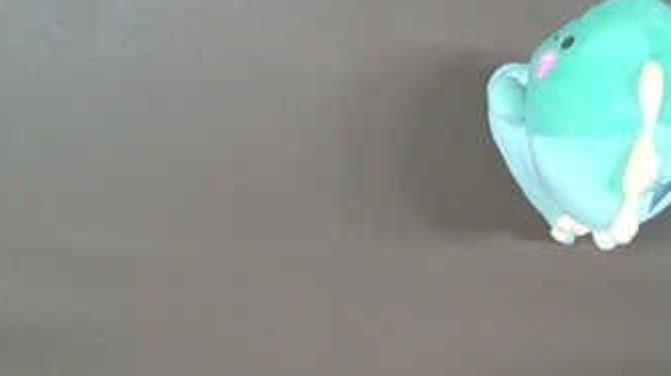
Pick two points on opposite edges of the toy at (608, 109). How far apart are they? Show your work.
True size ≈ 10.8 cm
Edge pixels: (558, 32), (669, 203)
Apparent size = √((669 − 558)² + (203 − 32)²) = 204 px
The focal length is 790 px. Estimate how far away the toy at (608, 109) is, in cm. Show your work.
Depth = focal length × true size ÷ apparent size = 790 × 10.8 ÷ 204 = 41.8 cm
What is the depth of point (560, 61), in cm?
41.5
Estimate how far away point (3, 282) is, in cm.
60.1
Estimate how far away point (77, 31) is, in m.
0.573
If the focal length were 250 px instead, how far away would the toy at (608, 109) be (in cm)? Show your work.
Depth = focal length × true size ÷ apparent size = 250 × 10.8 ÷ 204 = 13.2 cm
